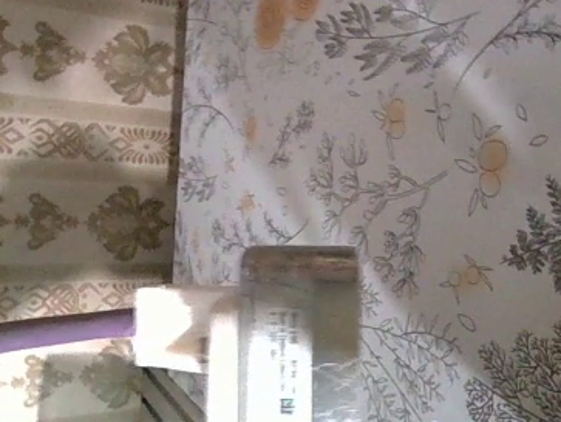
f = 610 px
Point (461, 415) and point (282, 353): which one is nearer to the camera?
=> Point (282, 353)
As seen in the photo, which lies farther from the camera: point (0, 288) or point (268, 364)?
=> Point (0, 288)
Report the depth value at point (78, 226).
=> 53.4 cm
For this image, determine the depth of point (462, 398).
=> 22.0 cm
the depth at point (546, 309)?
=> 18.9 cm
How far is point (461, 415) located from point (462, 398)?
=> 0.7 cm
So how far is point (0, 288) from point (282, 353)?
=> 46.9 cm
